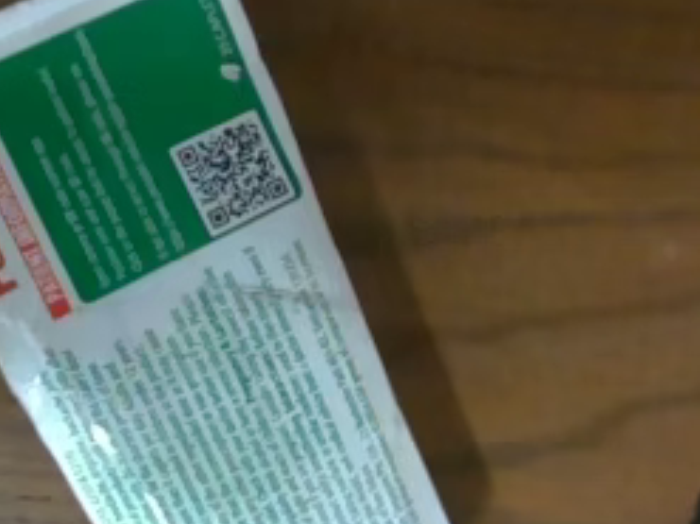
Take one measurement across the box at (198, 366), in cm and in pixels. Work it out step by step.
Real size ≈ 4.7 cm
Edge pixels: (39, 431), (359, 301)
Apparent size = sqrt((359 - 39)^2 + (431 - 301)^2) = 345 px
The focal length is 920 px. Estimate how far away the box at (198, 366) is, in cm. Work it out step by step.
Depth = focal length * real size / apparent size = 920 * 4.7 / 345 = 12.5 cm
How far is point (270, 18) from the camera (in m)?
0.153
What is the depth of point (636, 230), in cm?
17.2
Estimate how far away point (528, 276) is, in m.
0.168
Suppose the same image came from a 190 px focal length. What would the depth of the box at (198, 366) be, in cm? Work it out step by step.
Depth = focal length * real size / apparent size = 190 * 4.7 / 345 = 2.6 cm
